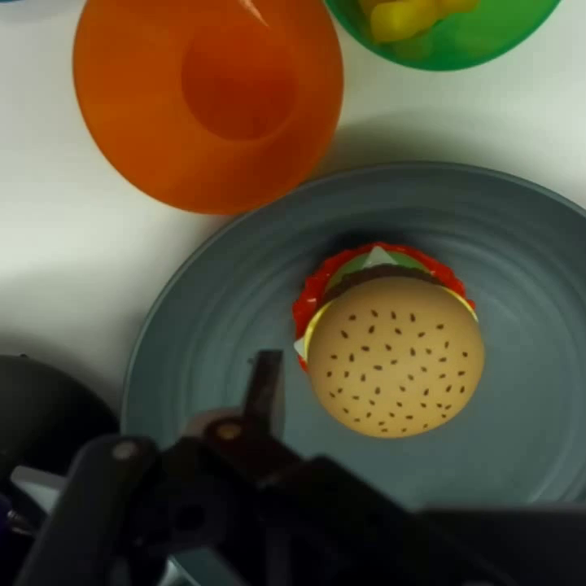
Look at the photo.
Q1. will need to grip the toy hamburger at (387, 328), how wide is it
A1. about 6.9 centimetres

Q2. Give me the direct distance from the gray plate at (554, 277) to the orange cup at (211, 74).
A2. about 17.3 centimetres

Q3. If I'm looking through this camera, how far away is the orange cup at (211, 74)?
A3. about 24.5 centimetres

